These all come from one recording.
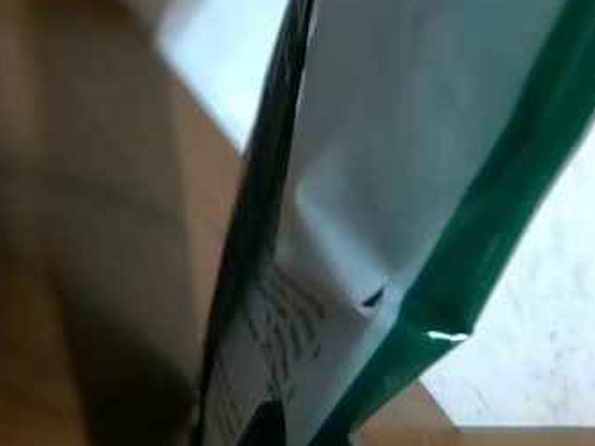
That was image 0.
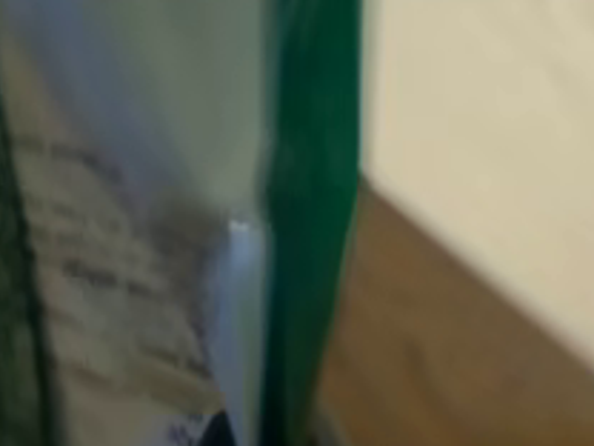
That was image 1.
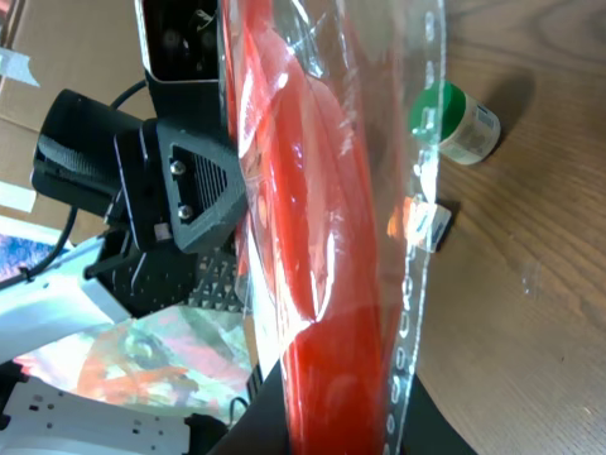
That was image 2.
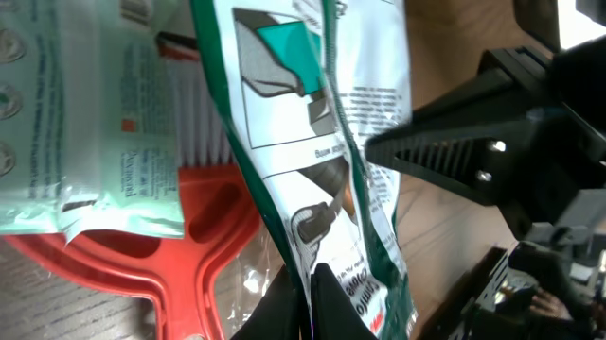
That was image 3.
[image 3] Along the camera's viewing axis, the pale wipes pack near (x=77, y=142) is 12.2 cm out.
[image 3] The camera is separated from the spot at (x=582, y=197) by 13.3 cm.
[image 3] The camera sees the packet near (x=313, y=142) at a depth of 13.0 cm.
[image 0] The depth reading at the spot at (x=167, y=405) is 22.4 cm.
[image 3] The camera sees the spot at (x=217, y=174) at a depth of 19.1 cm.
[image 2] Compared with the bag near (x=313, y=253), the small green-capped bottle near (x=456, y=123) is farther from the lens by 34.1 cm.
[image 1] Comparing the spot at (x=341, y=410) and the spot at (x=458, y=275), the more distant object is the spot at (x=458, y=275).
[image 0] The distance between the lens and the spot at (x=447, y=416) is 66.6 cm.
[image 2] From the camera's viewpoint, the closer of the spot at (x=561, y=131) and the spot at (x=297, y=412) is the spot at (x=297, y=412).
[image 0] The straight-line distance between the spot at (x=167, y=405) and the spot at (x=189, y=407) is 1.5 cm.
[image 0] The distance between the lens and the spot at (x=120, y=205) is 21.7 cm.
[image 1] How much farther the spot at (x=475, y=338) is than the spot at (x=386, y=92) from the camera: 13.4 cm.
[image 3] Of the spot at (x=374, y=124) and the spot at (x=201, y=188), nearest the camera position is the spot at (x=374, y=124).
